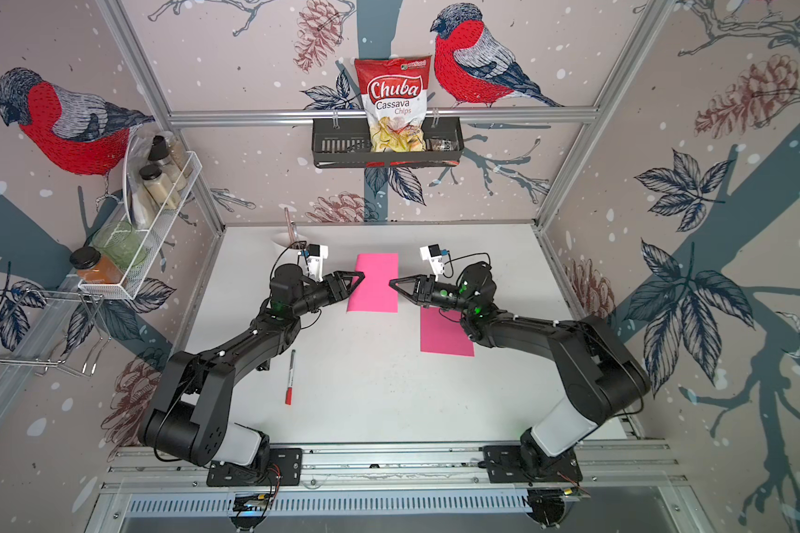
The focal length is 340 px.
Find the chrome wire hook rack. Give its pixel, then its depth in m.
(104, 310), 0.755 m
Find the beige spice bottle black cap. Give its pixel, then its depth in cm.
(159, 186), 77.3 cm
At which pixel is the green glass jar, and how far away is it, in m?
(119, 241), 0.704 m
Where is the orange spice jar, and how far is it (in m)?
(91, 266), 0.599 m
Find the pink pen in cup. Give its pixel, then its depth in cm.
(291, 226), 105.5 cm
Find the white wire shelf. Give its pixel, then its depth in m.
(159, 172), 0.773 m
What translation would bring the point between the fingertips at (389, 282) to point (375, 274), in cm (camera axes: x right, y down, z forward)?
-3.3, -1.8, 1.0
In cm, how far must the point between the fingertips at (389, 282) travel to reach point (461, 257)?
17.7
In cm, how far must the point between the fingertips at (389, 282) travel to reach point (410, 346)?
23.5
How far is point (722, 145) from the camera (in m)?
0.641
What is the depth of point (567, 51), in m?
0.845
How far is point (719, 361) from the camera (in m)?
0.661
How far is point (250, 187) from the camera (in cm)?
115.0
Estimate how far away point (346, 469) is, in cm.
75.8
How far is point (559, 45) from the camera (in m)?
0.844
